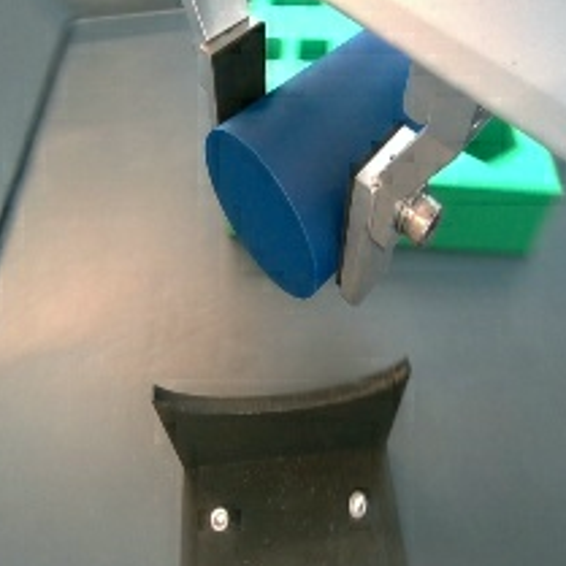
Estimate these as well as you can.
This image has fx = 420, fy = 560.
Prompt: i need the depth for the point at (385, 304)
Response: approx. 30.2 cm

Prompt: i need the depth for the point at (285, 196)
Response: approx. 12.0 cm

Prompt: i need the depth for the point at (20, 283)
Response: approx. 31.9 cm

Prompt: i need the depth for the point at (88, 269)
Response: approx. 32.4 cm

